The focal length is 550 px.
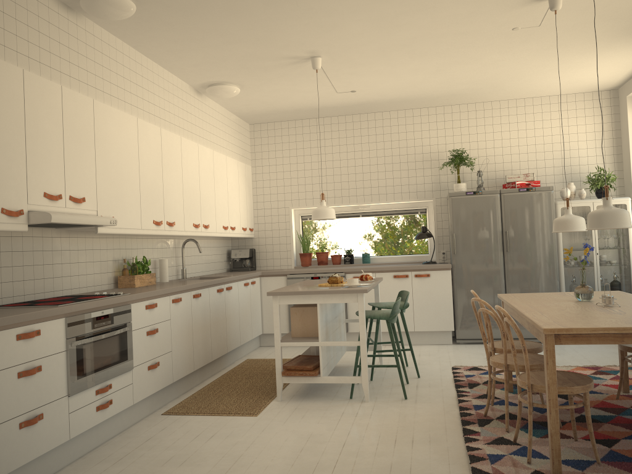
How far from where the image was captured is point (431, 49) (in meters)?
4.83

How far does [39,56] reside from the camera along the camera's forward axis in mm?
3378

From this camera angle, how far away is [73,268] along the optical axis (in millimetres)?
4095

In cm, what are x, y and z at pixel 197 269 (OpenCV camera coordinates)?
(-136, 42, 629)

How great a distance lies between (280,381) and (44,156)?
7.69 ft

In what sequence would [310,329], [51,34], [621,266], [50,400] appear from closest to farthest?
1. [50,400]
2. [51,34]
3. [310,329]
4. [621,266]

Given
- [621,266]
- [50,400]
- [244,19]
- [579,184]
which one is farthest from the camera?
[579,184]

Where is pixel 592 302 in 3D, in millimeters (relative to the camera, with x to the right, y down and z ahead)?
(1780, 450, 3528)

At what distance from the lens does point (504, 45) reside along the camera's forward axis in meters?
4.84

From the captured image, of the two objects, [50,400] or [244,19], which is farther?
[244,19]

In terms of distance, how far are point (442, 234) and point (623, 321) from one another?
164 inches

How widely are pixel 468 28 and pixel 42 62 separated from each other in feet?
10.3

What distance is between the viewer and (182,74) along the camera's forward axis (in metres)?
5.20

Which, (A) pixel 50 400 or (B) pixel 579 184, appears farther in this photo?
(B) pixel 579 184

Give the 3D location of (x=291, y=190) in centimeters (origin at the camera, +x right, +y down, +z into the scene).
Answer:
(-33, -56, 726)

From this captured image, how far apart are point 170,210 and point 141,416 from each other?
6.03ft

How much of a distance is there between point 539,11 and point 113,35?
10.6ft

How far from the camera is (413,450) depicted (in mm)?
3164

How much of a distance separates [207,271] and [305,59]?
9.38ft

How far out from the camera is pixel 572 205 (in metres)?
6.13

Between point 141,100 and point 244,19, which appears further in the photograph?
point 141,100

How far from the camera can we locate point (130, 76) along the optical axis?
14.5 ft

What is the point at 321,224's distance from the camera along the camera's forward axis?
7351 millimetres
